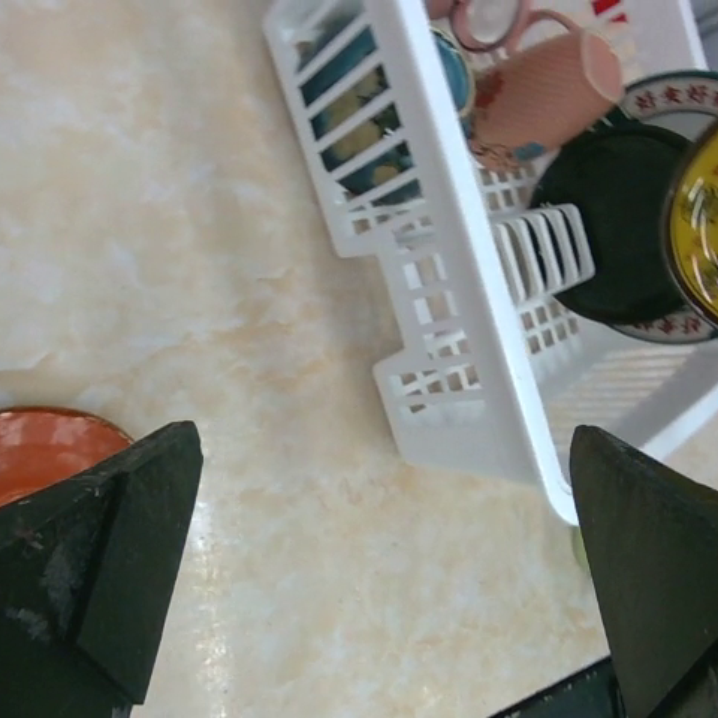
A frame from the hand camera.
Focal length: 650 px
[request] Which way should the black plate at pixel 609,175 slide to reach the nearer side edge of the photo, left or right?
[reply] Right.
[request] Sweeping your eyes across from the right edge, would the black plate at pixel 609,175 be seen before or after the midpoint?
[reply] Before.
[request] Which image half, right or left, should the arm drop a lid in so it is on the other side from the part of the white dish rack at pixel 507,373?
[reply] Left.
